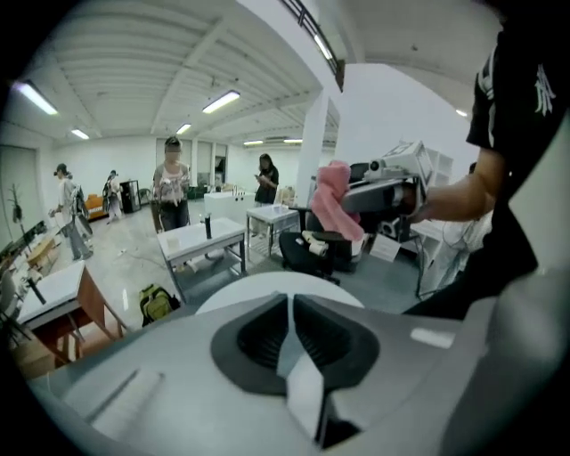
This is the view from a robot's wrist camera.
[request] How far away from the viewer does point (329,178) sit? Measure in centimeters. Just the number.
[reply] 13.8
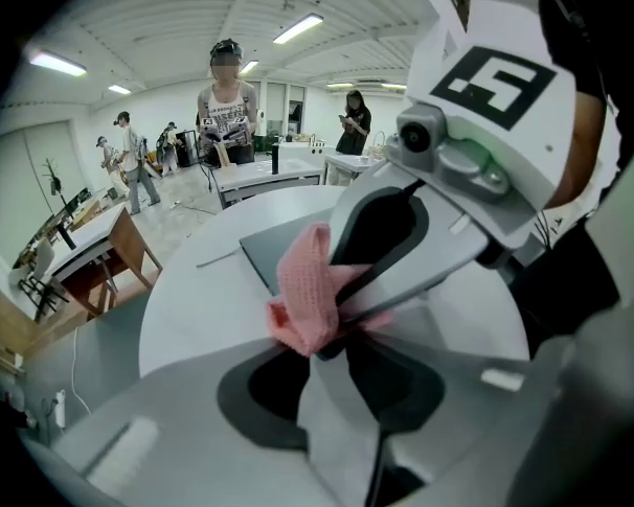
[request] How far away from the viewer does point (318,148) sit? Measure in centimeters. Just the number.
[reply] 343.6
